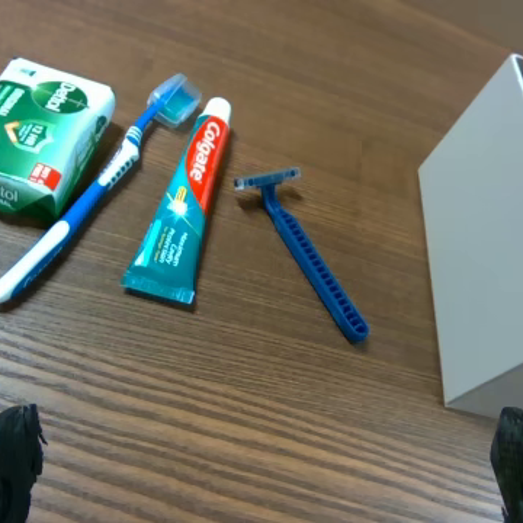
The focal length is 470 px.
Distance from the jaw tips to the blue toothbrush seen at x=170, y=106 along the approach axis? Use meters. 0.237 m
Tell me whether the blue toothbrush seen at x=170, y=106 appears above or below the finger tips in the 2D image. above
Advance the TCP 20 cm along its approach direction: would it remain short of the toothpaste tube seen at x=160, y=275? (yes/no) no
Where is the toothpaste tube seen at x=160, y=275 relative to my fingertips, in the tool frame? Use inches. 2.1 in left, 1.3 in down, 5.1 in forward
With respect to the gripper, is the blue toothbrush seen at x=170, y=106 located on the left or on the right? left
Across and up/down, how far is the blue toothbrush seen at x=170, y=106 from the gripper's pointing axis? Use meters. 0.062 m left, 0.030 m up
